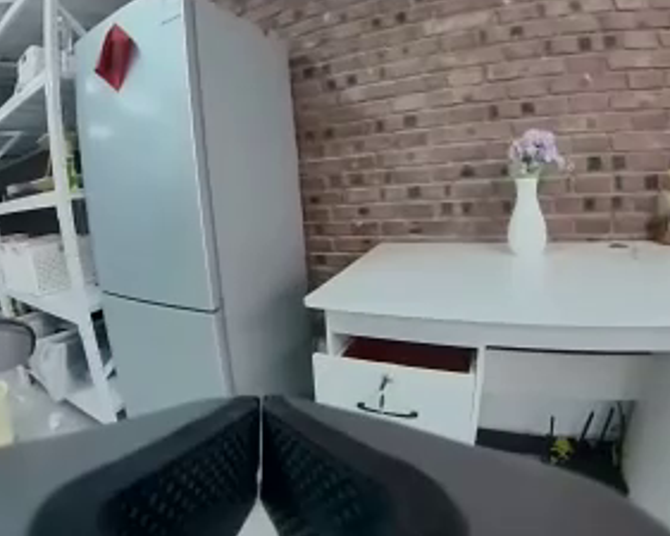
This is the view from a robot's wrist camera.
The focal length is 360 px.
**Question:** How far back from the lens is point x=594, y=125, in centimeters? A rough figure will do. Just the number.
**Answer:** 94

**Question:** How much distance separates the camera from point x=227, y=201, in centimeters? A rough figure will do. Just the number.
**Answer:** 89

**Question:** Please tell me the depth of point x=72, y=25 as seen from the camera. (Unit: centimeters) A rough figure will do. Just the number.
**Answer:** 88

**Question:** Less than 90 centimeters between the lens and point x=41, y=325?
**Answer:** No

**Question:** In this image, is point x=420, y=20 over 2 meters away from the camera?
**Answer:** No

